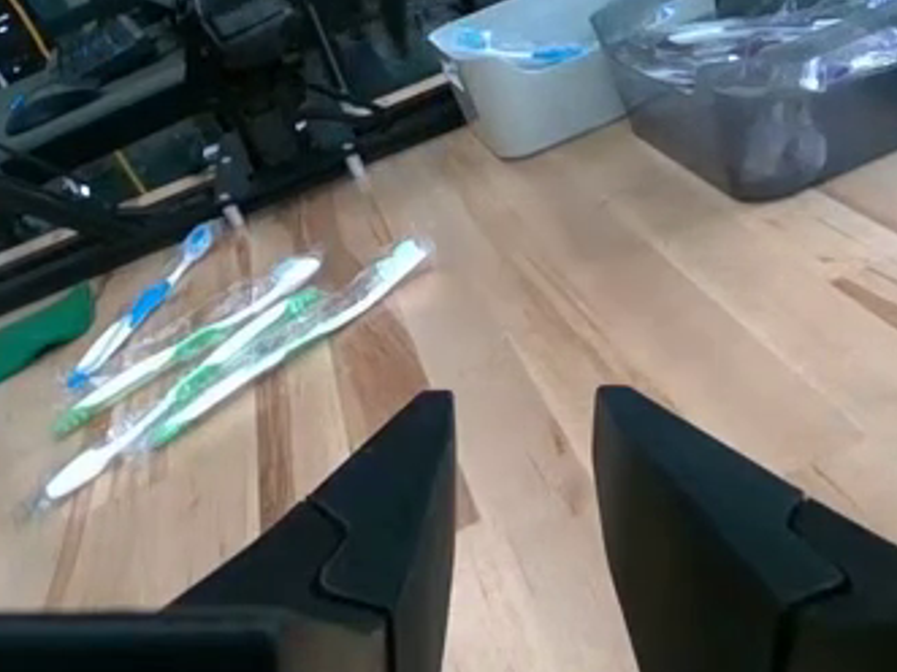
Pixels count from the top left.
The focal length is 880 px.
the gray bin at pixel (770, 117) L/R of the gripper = Right.
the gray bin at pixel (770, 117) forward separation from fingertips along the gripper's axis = 34.7 cm.
